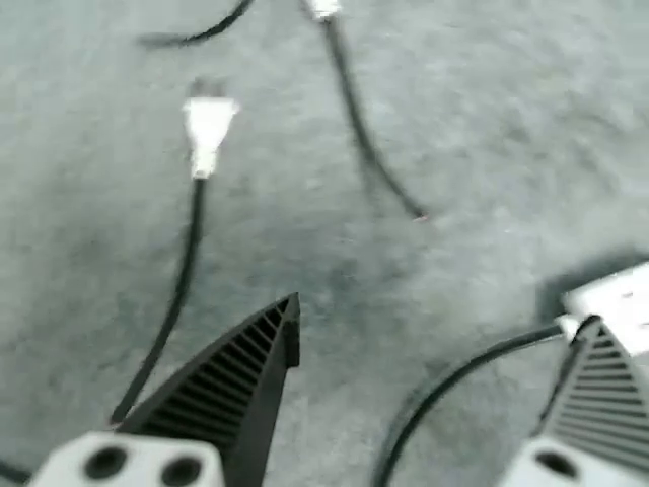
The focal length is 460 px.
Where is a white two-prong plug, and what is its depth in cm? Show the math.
Pixel: (207, 127)
Opposite edges: (210, 97), (210, 174)
Apparent size = 174 - 97 = 77 px
Actual size: about 4.3 cm
Depth = focal length * actual size / apparent size = 460 * 4.3 / 77 = 25.7 cm
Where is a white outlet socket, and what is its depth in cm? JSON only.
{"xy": [618, 300], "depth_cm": 18.0}
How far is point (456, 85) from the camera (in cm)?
22.5
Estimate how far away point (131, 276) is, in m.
0.236
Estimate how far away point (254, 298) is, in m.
0.222
